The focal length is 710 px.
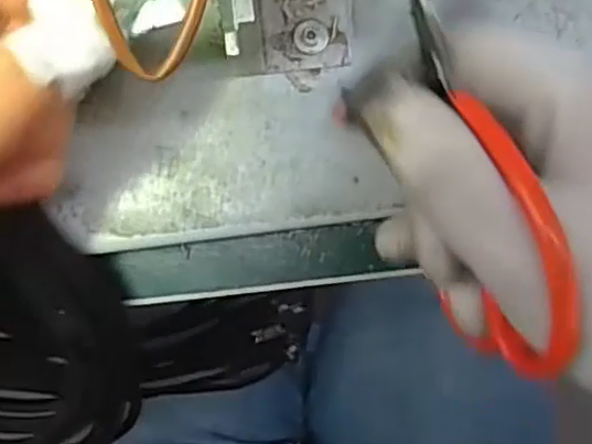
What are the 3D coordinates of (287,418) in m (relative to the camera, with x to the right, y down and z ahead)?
(-0.005, 0.138, 0.511)

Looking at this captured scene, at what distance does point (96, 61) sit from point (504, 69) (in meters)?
0.106

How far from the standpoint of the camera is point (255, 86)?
0.253 meters

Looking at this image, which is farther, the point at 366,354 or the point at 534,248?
the point at 366,354

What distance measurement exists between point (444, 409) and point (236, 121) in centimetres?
28.3

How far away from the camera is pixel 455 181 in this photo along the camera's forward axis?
0.165 metres

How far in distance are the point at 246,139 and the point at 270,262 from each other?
4.8cm

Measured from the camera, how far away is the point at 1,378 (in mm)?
290

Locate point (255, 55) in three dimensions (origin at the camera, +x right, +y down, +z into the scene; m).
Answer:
(-0.014, -0.059, 0.252)

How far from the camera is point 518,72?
177 mm

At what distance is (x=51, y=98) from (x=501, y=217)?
0.378ft

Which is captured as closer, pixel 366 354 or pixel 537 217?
pixel 537 217

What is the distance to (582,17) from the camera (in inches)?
9.85

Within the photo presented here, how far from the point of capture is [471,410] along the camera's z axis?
457 mm

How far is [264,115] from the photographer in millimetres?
254

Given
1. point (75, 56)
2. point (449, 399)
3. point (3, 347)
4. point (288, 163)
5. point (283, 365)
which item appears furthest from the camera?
point (283, 365)

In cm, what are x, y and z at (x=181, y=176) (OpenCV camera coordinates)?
(-4.0, -1.6, 25.5)

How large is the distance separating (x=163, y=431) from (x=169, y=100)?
288mm

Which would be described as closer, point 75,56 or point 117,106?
point 75,56

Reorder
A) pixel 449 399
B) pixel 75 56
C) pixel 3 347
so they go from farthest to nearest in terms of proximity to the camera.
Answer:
pixel 449 399
pixel 3 347
pixel 75 56

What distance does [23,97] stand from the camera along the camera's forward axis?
0.179 meters

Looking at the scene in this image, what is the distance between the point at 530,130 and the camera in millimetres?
176

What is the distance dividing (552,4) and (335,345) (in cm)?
31.8
